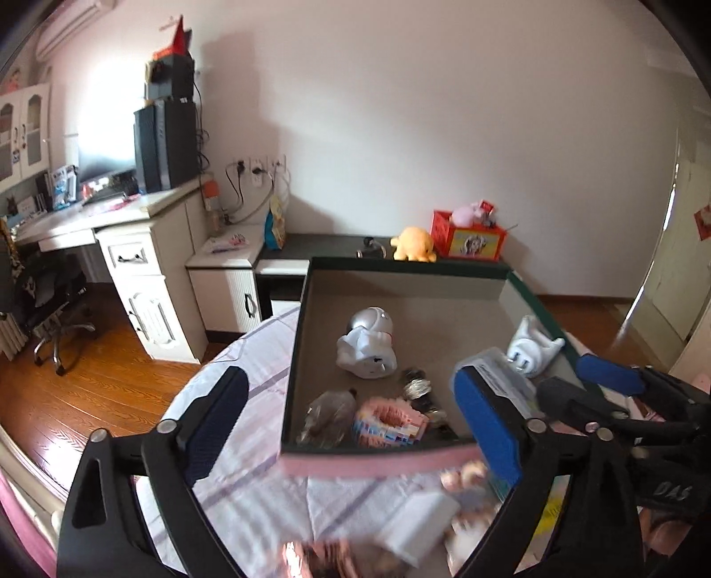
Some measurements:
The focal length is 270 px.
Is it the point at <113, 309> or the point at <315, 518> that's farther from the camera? The point at <113, 309>.
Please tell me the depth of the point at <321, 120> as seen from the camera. About 41.1 inches.
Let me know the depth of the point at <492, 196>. About 49.9 inches.
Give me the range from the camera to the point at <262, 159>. About 44.1 inches.
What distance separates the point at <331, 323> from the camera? About 12.1 inches.
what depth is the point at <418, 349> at About 11.2 inches.
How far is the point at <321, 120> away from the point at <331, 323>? About 43.0 inches.
